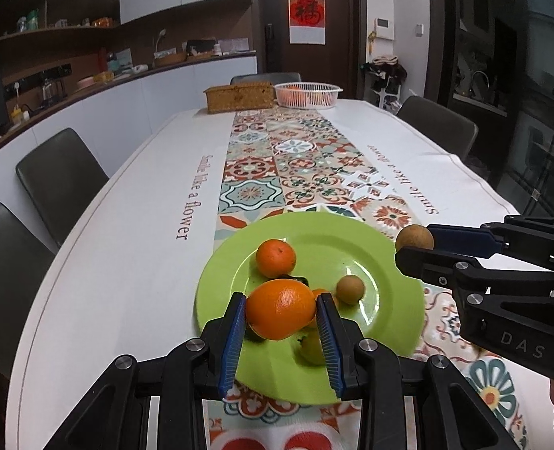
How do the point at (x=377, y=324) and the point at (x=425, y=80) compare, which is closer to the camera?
point at (x=377, y=324)
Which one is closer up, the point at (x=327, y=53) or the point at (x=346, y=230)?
point at (x=346, y=230)
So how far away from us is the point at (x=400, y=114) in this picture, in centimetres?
75.7
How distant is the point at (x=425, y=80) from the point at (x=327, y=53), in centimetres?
94.9
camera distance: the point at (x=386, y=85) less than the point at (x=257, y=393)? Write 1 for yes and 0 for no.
0
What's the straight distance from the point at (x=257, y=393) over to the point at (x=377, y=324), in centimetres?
12.0
